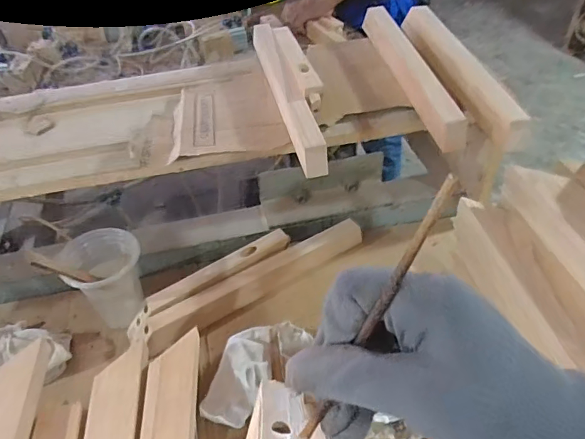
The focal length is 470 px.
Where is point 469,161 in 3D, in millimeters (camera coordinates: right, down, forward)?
(344, -113, 920)

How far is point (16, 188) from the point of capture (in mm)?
705

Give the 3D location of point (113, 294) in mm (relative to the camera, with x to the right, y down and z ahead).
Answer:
(-283, 119, 749)

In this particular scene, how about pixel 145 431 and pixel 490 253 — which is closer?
pixel 145 431

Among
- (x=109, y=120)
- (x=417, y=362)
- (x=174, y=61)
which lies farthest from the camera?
(x=174, y=61)

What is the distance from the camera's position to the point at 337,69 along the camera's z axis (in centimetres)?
87.0

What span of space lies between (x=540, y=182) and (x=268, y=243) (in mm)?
438

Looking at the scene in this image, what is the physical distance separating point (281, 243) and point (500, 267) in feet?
1.282

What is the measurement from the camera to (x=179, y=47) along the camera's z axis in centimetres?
144.6

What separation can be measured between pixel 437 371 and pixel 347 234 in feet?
2.320

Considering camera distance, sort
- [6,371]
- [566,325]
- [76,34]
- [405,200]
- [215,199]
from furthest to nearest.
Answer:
[215,199]
[76,34]
[405,200]
[6,371]
[566,325]

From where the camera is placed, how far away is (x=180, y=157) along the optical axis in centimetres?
67.7

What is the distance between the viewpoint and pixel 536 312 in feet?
1.668

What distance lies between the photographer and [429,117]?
68.1 centimetres

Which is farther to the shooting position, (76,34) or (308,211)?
(76,34)

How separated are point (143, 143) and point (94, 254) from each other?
197mm

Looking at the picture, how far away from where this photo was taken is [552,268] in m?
0.540

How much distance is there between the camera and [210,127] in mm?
733

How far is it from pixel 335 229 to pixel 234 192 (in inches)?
59.46

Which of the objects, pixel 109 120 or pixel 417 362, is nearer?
pixel 417 362

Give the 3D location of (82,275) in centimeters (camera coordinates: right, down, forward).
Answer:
(-31.5, 8.4, 70.8)

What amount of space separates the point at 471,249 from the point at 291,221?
36.5cm

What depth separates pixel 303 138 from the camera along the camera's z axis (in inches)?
24.51
